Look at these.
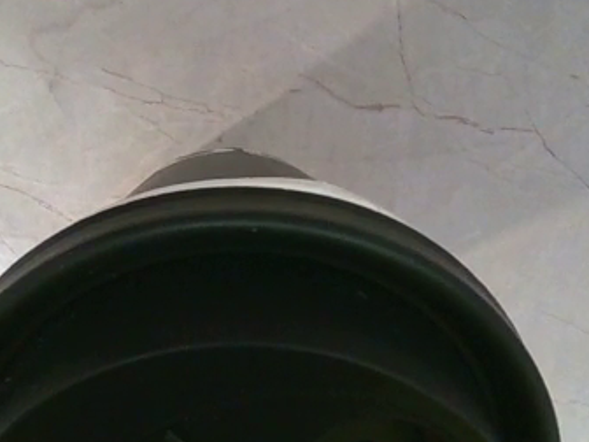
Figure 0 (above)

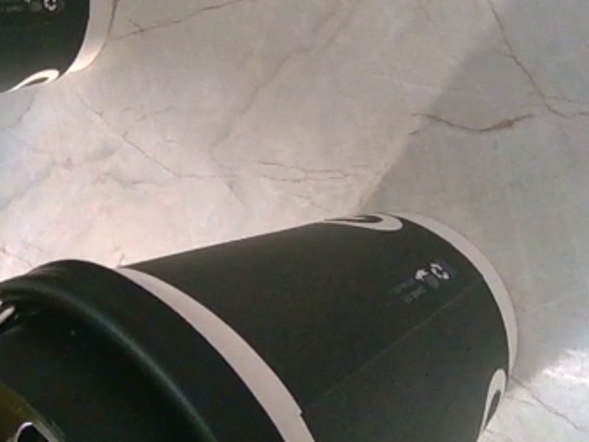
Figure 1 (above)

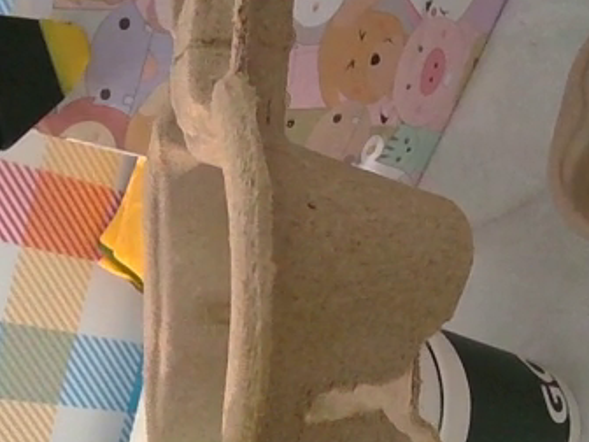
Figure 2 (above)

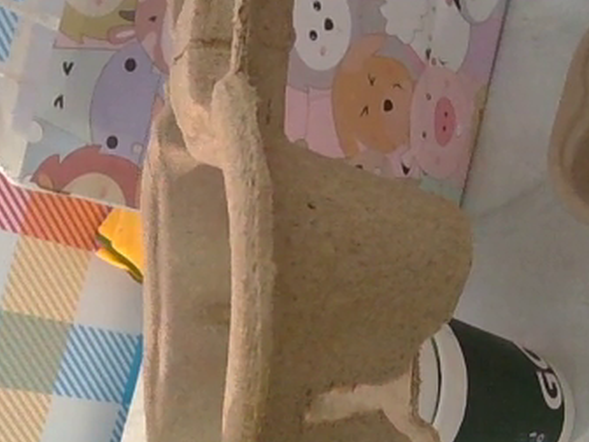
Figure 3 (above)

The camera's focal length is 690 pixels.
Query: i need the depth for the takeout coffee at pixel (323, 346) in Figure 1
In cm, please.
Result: About 11.0 cm from the camera.
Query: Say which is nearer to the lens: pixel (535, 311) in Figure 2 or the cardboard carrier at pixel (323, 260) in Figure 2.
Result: Going with the cardboard carrier at pixel (323, 260) in Figure 2.
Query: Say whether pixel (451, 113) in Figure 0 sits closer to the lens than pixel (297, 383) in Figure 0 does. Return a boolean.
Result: False
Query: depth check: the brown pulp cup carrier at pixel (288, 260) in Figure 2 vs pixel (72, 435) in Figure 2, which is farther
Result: Pixel (72, 435) in Figure 2.
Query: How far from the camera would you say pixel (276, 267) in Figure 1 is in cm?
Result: Its depth is about 12.5 cm.
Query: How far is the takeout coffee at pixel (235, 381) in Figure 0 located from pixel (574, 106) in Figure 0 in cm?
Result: Around 16.1 cm, point to point.
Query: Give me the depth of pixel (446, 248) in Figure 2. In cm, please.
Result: About 10.3 cm.
